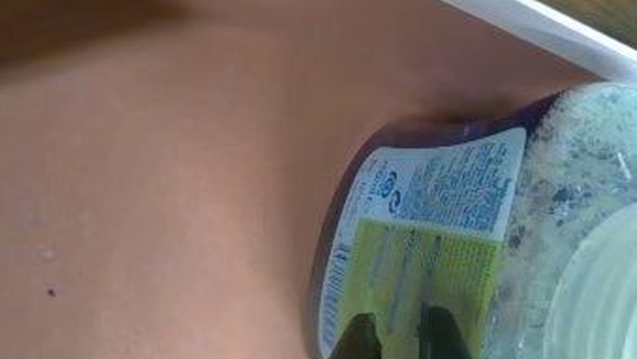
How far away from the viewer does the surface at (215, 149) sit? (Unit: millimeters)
Around 177 mm.

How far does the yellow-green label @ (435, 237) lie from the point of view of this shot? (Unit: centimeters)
Depth: 11 cm.

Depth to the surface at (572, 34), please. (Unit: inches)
It's about 4 in away.

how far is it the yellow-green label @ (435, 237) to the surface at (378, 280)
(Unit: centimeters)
2 cm

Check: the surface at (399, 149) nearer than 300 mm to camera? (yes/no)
Yes

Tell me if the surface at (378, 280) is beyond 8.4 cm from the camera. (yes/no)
Yes

